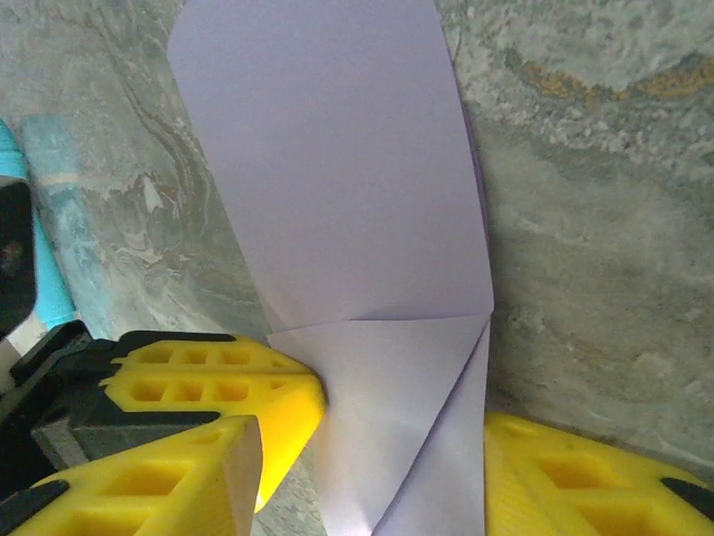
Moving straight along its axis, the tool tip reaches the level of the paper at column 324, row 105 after 2.0 inches.
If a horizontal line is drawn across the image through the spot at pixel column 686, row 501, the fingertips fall above it.
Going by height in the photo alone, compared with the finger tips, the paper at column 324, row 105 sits higher.
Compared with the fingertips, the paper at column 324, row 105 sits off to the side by 0.4 inches to the left.
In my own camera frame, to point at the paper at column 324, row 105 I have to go up.
